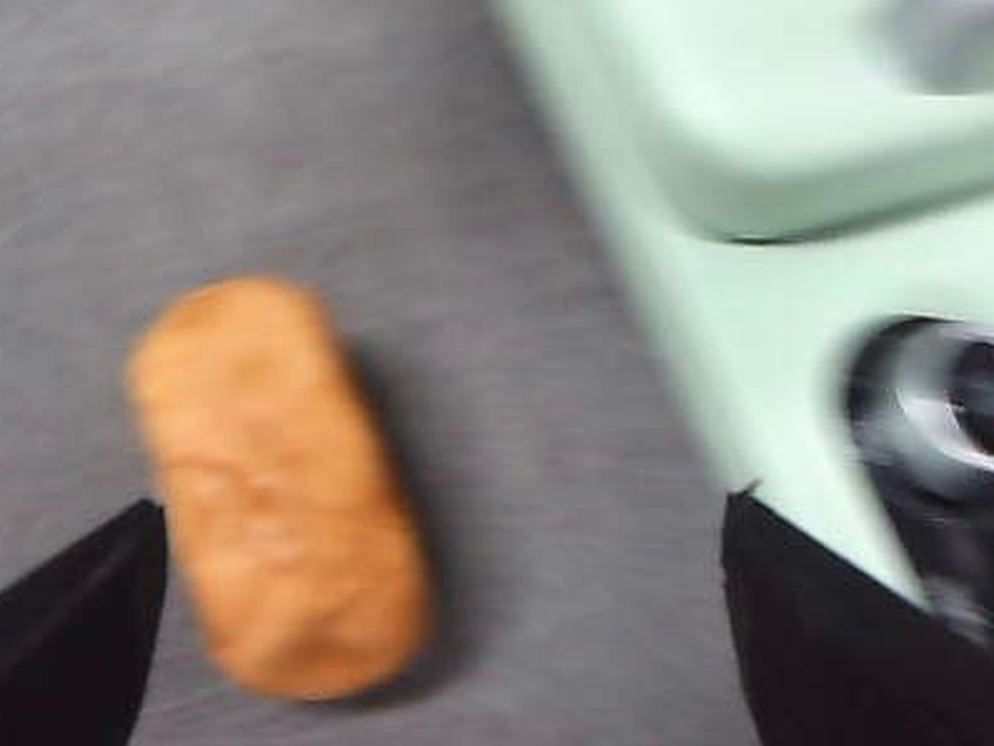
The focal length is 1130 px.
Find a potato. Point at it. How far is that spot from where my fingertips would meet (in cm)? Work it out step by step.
Where the fingertips would meet: at (452, 535), depth ≈ 12.3 cm
Potato: at (299, 549), depth ≈ 23.3 cm
Forward = object depth - fingertip depth = 23.3 - 12.3 = 11.0 cm
Right of the fingertips ≈ -3.1 cm
Down from the fingertips ≈ 2.9 cm
Distance = √(forward² + right² + down²) = √(11.0² + (-3.1)² + 2.9²) = 11.8 cm
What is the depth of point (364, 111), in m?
0.332
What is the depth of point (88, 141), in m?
0.317
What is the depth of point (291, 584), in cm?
23.1
